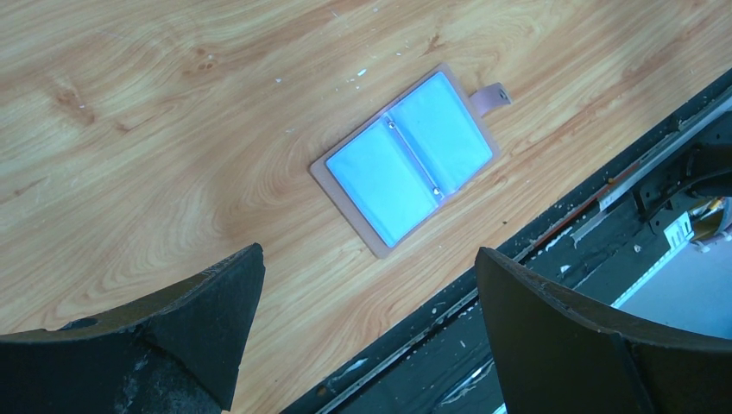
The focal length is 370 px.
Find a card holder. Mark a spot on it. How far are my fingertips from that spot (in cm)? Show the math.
Where the fingertips would meet: pixel (369, 254), depth ≈ 14.9 cm
Card holder: pixel (394, 170), depth ≈ 32.5 cm
Forward = object depth - fingertip depth = 32.5 - 14.9 = 17.6 cm
Right of the fingertips ≈ 2.1 cm
Down from the fingertips ≈ -5.2 cm
Total distance = sqrt(forward^2 + right^2 + down^2) = sqrt(17.6^2 + 2.1^2 + (-5.2)^2) = 18.5 cm
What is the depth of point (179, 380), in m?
0.083
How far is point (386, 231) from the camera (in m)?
0.328
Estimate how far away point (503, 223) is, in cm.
37.8
